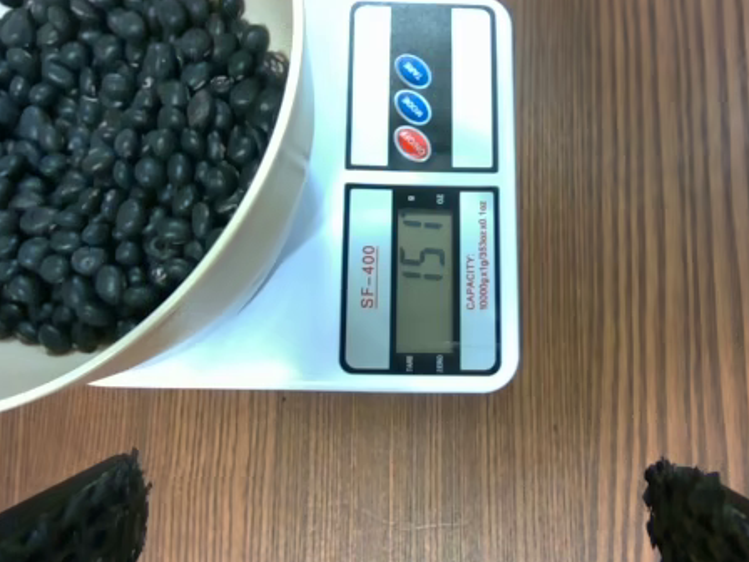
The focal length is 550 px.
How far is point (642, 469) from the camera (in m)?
0.196
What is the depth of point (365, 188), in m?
0.196
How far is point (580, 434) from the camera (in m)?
0.199
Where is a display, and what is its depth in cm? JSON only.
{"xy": [427, 265], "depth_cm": 19.3}
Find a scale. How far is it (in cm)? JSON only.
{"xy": [382, 311], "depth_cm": 19.0}
